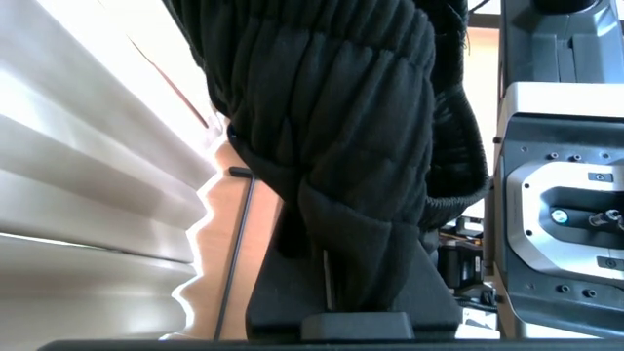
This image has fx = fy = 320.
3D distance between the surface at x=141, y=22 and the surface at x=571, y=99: 40.5 in.
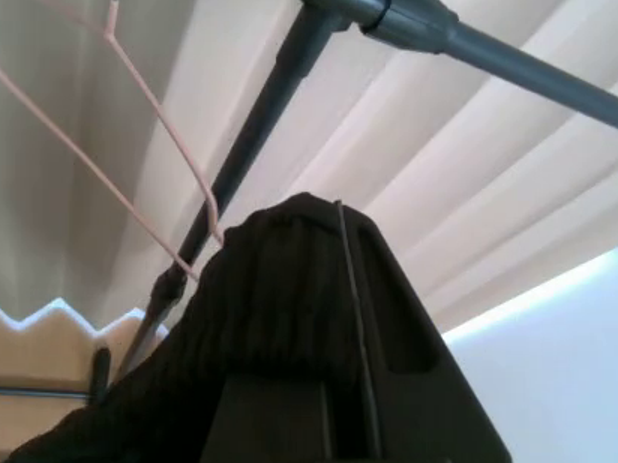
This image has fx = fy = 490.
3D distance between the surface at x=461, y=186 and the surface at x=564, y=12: 13.4 in.
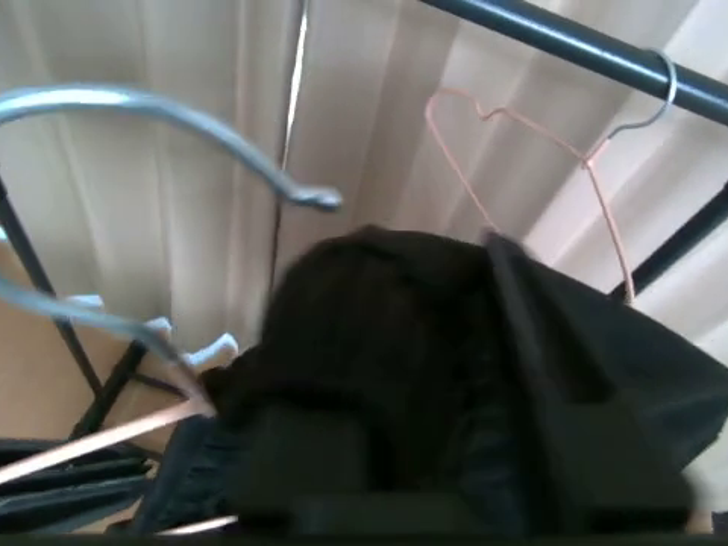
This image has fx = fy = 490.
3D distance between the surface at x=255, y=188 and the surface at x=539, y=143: 19.7 in.
